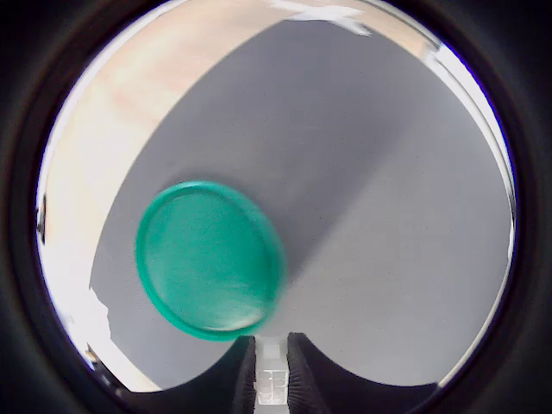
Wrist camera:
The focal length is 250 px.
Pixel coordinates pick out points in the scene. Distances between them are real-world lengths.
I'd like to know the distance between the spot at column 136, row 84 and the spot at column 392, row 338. about 10.9 in
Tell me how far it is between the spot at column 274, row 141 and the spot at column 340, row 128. about 1.4 in
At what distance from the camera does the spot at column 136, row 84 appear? about 5.4 in
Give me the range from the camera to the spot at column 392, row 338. about 4.3 in
